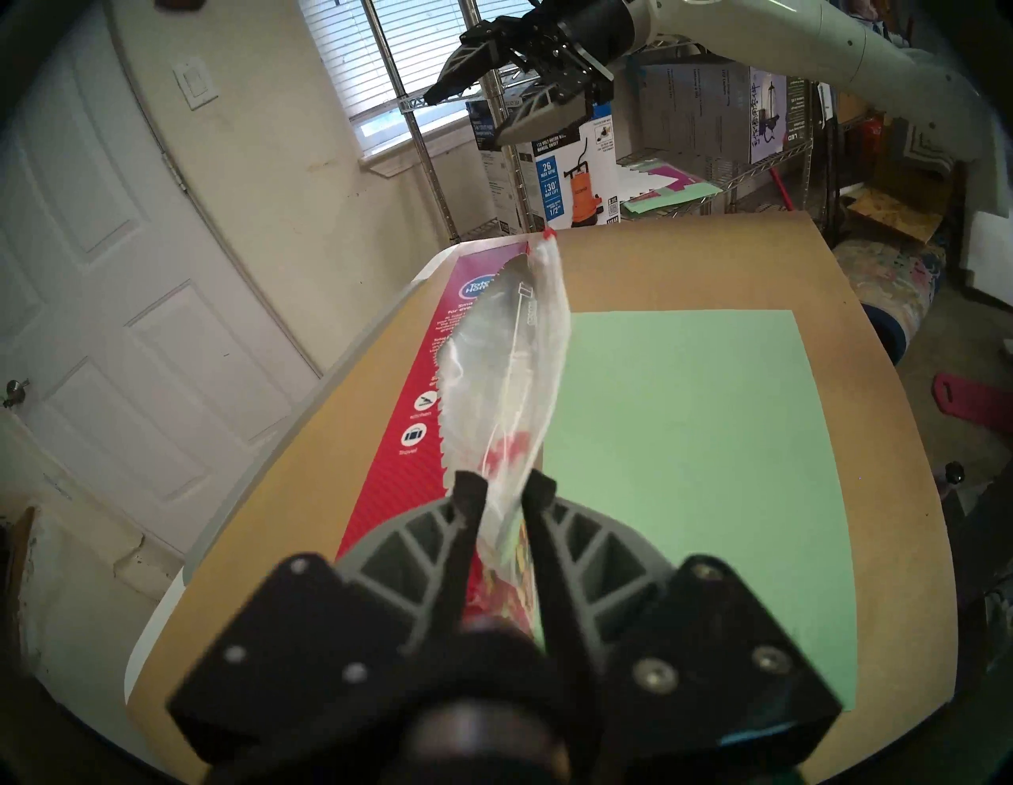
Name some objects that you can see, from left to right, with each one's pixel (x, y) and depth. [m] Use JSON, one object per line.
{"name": "white light switch", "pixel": [192, 76], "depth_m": 0.622}
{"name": "window blind", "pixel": [421, 35], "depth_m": 0.892}
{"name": "metal wire shelf", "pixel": [511, 76], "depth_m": 0.586}
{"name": "green paper sheet", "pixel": [666, 197], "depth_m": 0.857}
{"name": "green paper sheet", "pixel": [706, 432], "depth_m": 0.231}
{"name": "gray cardboard box", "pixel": [706, 106], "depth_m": 1.022}
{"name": "metal wire shelf", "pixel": [723, 181], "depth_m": 1.097}

